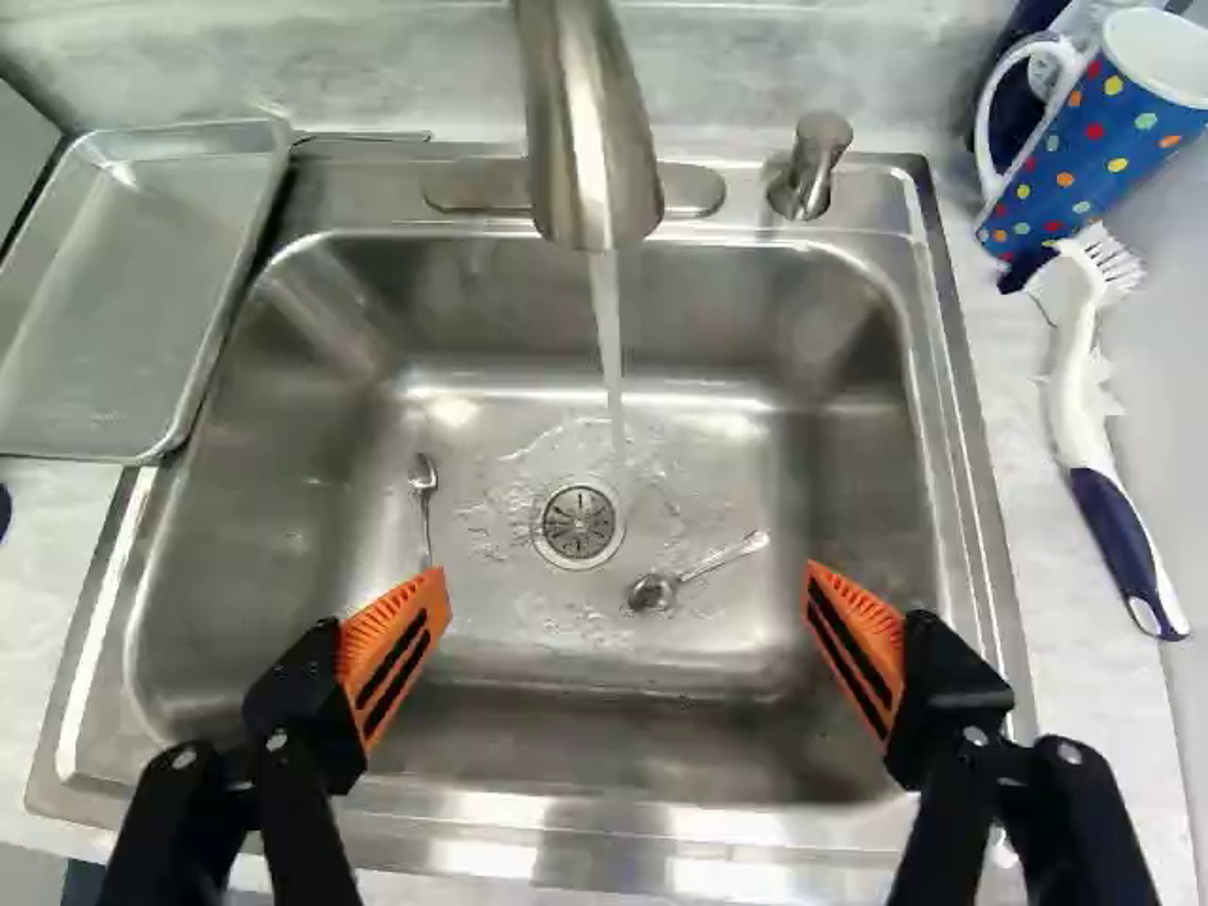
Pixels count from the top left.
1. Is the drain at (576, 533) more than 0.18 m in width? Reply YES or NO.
NO
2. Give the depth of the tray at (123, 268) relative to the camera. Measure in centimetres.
37 cm
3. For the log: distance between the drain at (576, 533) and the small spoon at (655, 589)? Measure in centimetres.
11 cm
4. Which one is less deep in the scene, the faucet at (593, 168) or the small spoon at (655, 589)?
the faucet
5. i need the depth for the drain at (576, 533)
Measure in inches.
20 in
